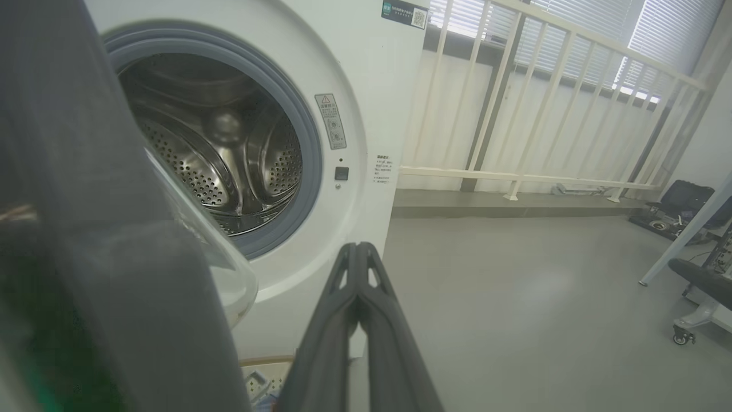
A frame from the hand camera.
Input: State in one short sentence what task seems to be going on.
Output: A gripper seems to be working at a front-loading washing machine with its door open.
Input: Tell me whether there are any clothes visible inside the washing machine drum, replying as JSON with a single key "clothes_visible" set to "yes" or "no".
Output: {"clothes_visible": "no"}
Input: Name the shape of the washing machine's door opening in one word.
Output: Round
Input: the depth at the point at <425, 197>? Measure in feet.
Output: Roughly 5.3ft
